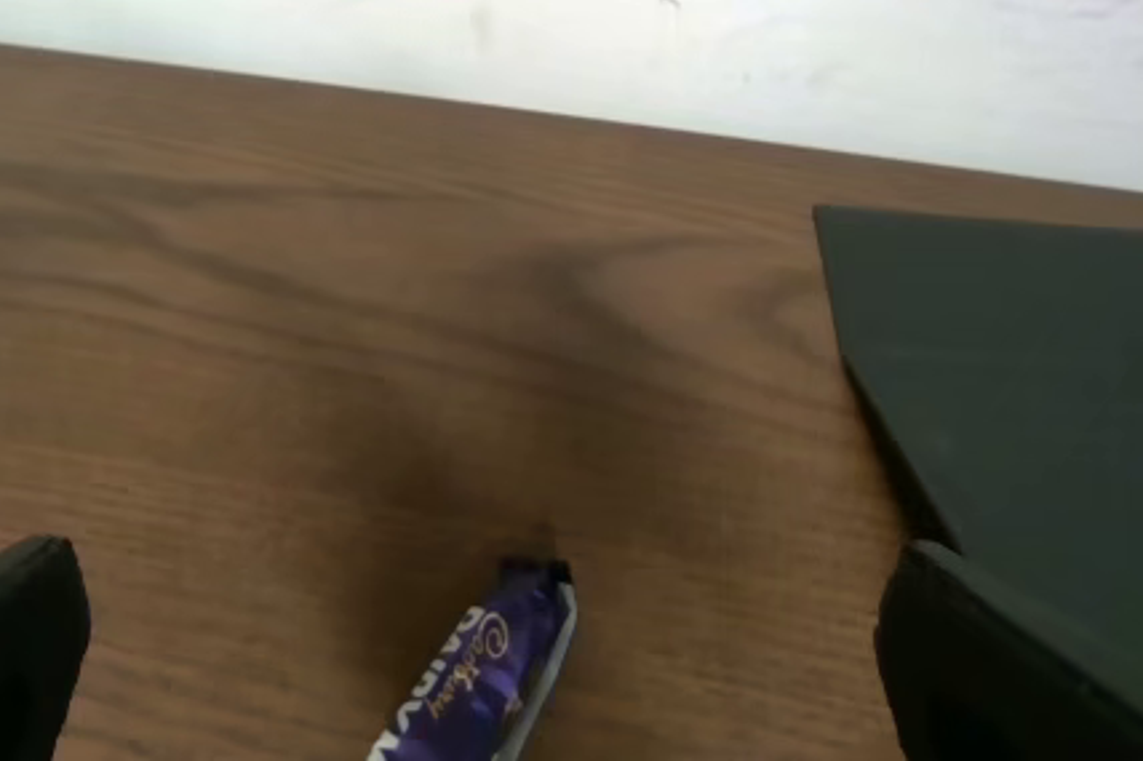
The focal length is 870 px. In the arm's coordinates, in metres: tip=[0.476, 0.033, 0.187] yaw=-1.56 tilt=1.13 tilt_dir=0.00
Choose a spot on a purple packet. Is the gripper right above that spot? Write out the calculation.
Purple packet: at (479, 695)
Where the gripper would land: below the picture
Error right in the picture ≈ 0.009 m
Error up in the picture ≈ 0.027 m
Picture right, in the arm's axes = (cos(yaw), sin(yaw)) = (cos(-1.56), sin(-1.56)) = (0.011, -1.000)
Picture up, in the arm's axes = (-sin(yaw), cos(yaw)) = (1.000, 0.011)
Move = error right × picture right + error up × picture up = 0.009 × (0.011, -1.000) + 0.027 × (1.000, 0.011) = (0.027, -0.009) m
New position = tip + move = (0.476, 0.033) + (0.027, -0.009) = (0.503, 0.024) m
Length of the move = √(0.027² + (-0.009)²) = 0.028 m
Lined up (within 0.02 m)? 0.028 ≥ 0.02, so no
